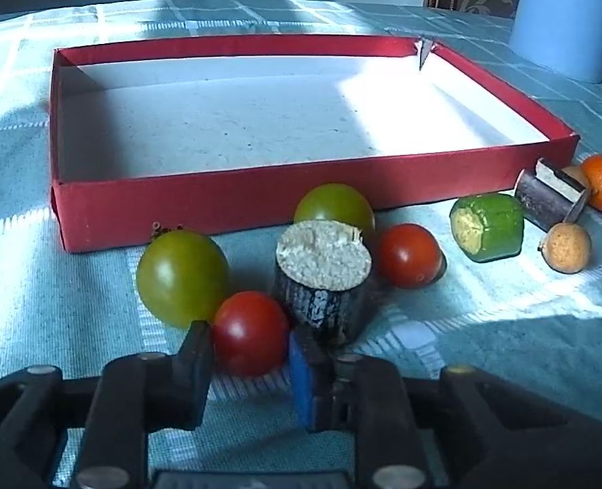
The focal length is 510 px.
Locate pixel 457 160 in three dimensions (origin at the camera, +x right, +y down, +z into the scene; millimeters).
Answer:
(82, -43, 252)

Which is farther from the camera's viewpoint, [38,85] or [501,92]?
[501,92]

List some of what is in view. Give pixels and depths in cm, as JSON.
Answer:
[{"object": "tan round fruit", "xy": [567, 247], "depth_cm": 22.5}, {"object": "empty red box", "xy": [266, 196], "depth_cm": 21.8}, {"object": "red tomato", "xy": [249, 332], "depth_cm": 14.0}]

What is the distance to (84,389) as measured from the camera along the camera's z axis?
3.65 inches

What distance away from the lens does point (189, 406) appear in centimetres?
9.7

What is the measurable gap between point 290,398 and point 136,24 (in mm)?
470

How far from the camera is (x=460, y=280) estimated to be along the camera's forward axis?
221 mm

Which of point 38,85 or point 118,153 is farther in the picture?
point 38,85

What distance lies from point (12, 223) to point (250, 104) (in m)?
0.19

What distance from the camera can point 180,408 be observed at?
0.314 feet

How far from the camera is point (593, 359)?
7.14 inches

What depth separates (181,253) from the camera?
16.5cm

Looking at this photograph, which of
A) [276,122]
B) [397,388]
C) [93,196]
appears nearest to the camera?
[397,388]

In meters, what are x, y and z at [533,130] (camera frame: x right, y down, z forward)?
(0.174, -0.081, 0.339)

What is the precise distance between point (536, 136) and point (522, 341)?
0.20 m

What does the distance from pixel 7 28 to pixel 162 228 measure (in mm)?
447

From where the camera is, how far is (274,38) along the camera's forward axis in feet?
1.22

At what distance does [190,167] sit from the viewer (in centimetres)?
26.2
